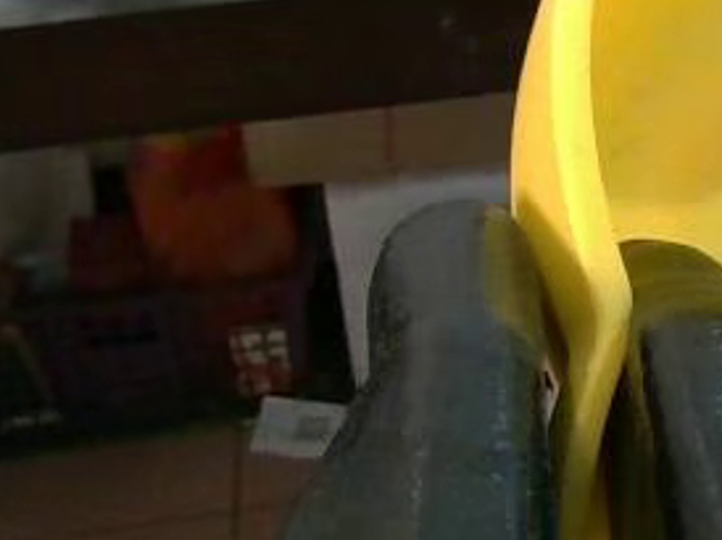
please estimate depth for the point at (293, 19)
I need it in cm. About 50.2 cm from the camera.
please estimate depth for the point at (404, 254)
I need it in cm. About 8.1 cm from the camera.
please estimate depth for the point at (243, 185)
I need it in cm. About 112.1 cm from the camera.
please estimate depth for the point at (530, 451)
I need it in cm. About 6.4 cm from the camera.
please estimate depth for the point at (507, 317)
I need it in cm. About 7.2 cm from the camera.
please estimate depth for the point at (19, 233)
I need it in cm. About 119.6 cm from the camera.
